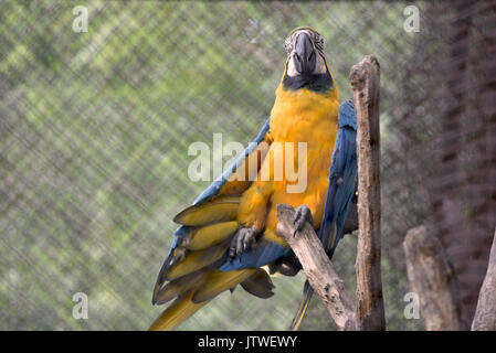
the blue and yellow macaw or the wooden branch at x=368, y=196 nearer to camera The wooden branch
